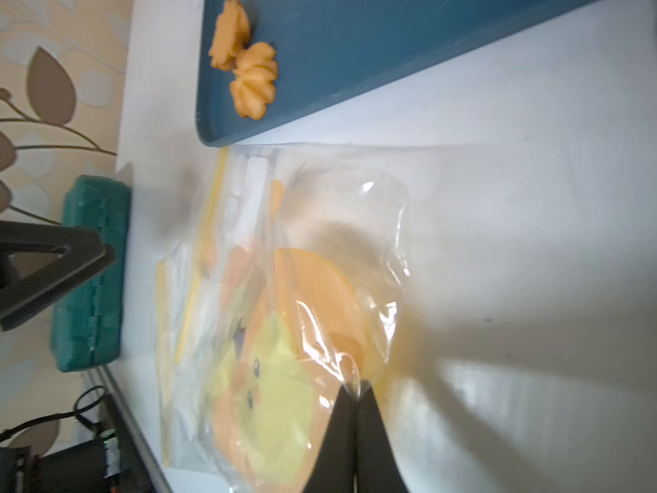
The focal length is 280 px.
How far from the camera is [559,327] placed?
74mm

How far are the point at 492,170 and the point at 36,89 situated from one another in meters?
0.701

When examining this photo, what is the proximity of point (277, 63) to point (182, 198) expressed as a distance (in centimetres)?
16.1

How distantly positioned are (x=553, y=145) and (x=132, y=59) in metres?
0.628

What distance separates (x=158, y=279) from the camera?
31.4 centimetres

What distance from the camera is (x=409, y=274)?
0.107 meters

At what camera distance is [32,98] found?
0.489 metres

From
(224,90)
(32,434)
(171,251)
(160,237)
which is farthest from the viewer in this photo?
(32,434)

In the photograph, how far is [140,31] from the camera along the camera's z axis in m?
0.459

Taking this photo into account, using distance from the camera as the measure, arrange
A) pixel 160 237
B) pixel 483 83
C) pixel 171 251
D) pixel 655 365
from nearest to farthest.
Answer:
1. pixel 655 365
2. pixel 483 83
3. pixel 171 251
4. pixel 160 237

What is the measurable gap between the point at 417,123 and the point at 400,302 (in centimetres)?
6.7

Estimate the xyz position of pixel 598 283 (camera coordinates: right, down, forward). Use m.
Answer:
(0.073, 0.009, 0.069)

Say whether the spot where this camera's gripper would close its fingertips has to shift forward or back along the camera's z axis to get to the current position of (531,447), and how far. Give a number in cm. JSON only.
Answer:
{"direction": "back", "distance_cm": 1.7}

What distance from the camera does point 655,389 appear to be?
0.061 m

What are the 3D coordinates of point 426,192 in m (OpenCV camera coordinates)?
(0.038, -0.019, 0.102)

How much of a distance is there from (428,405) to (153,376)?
31.4 cm

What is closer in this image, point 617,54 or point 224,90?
point 617,54

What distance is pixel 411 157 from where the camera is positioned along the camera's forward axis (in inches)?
4.22

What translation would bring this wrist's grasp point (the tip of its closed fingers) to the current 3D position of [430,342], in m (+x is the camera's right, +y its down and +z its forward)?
(0.030, -0.016, 0.005)

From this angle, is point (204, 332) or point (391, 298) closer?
point (391, 298)

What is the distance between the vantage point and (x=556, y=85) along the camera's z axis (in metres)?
0.076

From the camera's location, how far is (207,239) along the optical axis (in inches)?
8.98

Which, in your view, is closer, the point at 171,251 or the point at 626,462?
the point at 626,462

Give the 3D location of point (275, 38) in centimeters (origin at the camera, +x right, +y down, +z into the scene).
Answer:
(-3.3, -12.2, 17.5)

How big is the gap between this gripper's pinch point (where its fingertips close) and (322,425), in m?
0.044

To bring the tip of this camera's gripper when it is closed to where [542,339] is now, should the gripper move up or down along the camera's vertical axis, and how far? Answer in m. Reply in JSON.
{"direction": "up", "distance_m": 0.024}

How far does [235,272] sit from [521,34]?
0.596 feet
